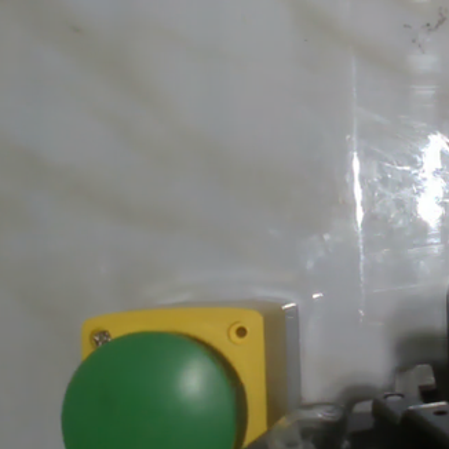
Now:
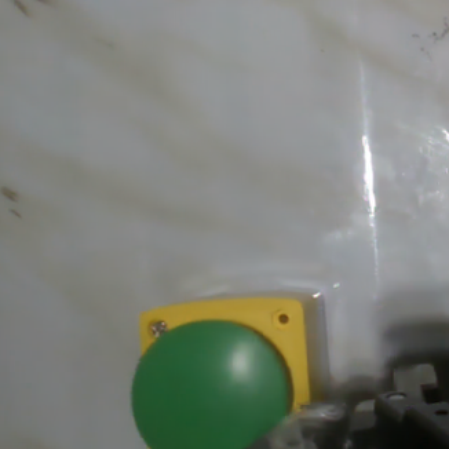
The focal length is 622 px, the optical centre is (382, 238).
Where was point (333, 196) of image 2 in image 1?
[314, 198]
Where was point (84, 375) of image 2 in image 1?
[35, 387]
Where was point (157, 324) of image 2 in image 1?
[100, 333]
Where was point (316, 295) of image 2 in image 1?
[287, 306]
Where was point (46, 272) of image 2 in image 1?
out of view
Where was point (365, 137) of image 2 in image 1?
[351, 136]
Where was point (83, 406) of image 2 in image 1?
[32, 422]
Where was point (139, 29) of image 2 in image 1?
[111, 14]
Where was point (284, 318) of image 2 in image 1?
[242, 331]
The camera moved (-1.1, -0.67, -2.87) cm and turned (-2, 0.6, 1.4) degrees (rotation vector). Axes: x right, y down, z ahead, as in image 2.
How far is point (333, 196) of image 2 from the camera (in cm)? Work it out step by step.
Same point in image 1: (314, 198)
Lens distortion: small
Corrected for the turn = (314, 198) rotated by (2, -0.6, -1.4) degrees = (306, 178)
Parallax in x = 306 - 333 = -27 px
Pixels from centre = 306 - 382 = -76 px
Depth = (focal length * move right - pixels from centre * move ahead) / parallax = (622 * (-1.1) - (-76) * (-2.87)) / (-27) = (-684.2 - 218.12) / (-27) = -902.32 / (-27) = 33.4 cm
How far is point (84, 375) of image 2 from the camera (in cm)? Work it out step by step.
Same point in image 1: (35, 387)
Lens distortion: small
Corrected for the turn = (35, 387) rotated by (2, -0.6, -1.4) degrees = (33, 373)
Parallax in x = 33 - 84 = -51 px
Pixels from centre = 33 - 382 = -349 px
Depth = (focal length * move right - pixels from centre * move ahead) / parallax = (622 * (-1.1) - (-349) * (-2.87)) / (-51) = (-684.2 - 1001.63) / (-51) = -1685.83 / (-51) = 33.1 cm
